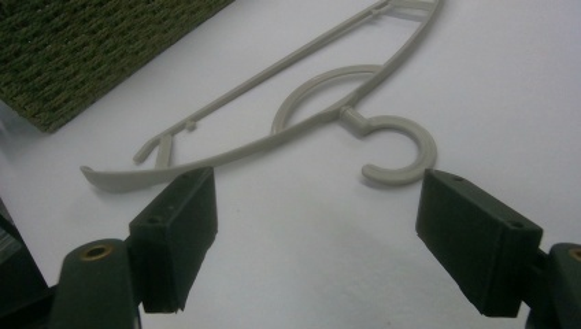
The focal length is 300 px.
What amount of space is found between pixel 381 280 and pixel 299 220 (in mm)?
64

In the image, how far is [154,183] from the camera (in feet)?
0.825

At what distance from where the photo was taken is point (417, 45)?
0.941ft

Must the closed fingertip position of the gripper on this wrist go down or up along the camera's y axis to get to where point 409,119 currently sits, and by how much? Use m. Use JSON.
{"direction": "up", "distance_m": 0.041}

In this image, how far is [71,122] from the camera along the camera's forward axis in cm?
33.7

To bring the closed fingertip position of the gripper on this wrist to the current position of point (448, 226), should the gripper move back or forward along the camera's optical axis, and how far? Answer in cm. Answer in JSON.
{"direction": "back", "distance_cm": 3.0}

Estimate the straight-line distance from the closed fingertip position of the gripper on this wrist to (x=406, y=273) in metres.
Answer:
0.098

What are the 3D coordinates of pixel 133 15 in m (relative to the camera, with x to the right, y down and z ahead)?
(-0.183, -0.174, 0.347)

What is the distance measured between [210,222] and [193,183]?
0.55 inches

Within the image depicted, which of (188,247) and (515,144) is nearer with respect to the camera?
(188,247)

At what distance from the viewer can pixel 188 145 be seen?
0.895ft

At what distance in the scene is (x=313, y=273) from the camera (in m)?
0.181

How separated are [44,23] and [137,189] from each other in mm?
199

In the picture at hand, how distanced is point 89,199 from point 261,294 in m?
0.183

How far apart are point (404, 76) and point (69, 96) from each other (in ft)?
1.163

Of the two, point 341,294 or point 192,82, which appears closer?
point 341,294

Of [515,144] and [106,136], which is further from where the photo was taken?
[106,136]

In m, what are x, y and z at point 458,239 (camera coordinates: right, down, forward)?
(0.045, 0.020, 0.079)

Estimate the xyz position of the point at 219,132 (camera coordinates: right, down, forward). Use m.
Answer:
(-0.065, -0.030, 0.275)

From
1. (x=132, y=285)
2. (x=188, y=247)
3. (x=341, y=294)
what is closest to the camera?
(x=132, y=285)

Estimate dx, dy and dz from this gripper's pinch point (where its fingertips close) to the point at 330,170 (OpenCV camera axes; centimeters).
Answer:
(2.2, -0.2, 11.0)

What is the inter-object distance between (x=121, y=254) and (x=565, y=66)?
31.8 cm

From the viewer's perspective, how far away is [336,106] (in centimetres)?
25.0

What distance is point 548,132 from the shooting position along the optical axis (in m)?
0.202

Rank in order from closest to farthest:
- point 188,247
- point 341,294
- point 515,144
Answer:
point 188,247
point 341,294
point 515,144

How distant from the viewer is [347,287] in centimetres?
17.2

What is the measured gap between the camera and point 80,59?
324 mm
